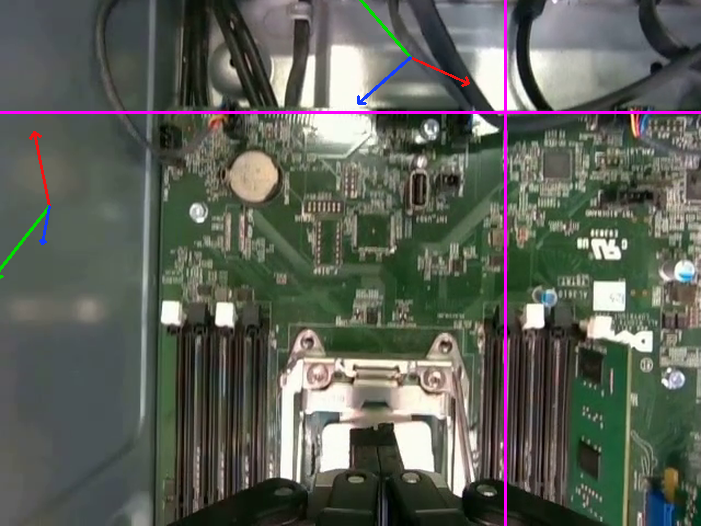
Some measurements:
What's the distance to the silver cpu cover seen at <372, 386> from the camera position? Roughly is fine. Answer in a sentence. Relative to the camera, the silver cpu cover seen at <372, 386> sits at a depth of 171 millimetres.
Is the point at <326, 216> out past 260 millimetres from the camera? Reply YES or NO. NO.
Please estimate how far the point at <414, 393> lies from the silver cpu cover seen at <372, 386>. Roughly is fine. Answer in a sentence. As the crow flies, the point at <414, 393> to the silver cpu cover seen at <372, 386> is 17 millimetres.
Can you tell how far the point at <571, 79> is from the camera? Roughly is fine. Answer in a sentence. The picture puts the point at <571, 79> at a depth of 189 millimetres.
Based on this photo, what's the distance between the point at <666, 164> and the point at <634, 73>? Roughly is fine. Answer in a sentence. The 3D distance between the point at <666, 164> and the point at <634, 73> comes to 45 millimetres.
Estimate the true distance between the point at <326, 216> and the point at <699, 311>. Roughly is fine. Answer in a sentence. The 3D distance between the point at <326, 216> and the point at <699, 311> comes to 156 millimetres.
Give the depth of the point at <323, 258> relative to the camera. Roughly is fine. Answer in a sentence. The range from the camera to the point at <323, 258> is 178 millimetres.
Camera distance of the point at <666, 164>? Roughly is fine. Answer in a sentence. In camera coordinates, the point at <666, 164> has a depth of 175 millimetres.
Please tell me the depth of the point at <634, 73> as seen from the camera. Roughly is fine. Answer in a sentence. Measured from the camera, the point at <634, 73> is 188 millimetres away.
